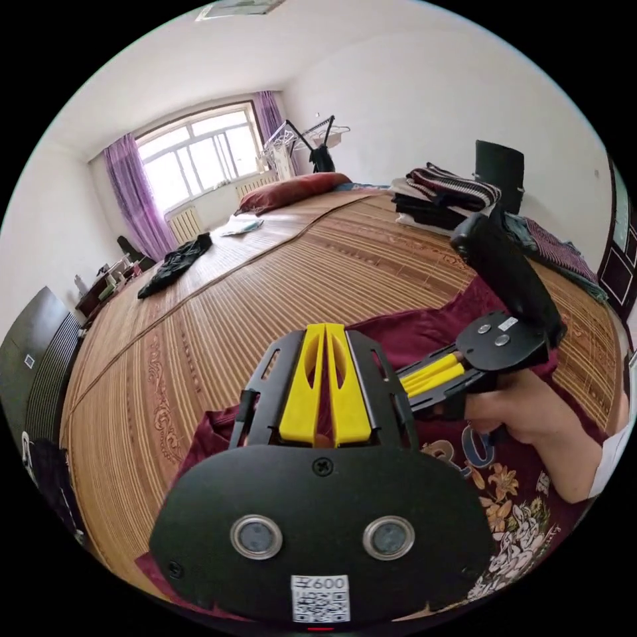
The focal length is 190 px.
Operator: If you measured from the camera, how much farther would the spot at [337, 162] be than the spot at [279, 266] in millimetres?
Robot: 2221 mm
Operator: What depth does the camera see the spot at [176, 236] at in millimetres?
Robot: 2972 mm
Operator: What's the distance to the spot at [209, 299] from the camera position in millimetres?
Robot: 473 mm
Operator: How far does the camera sit from the spot at [329, 188] in millimetres?
Robot: 1148 mm
Operator: What's the distance from my viewpoint to the spot at [194, 266] in millimetres?
Robot: 728 mm
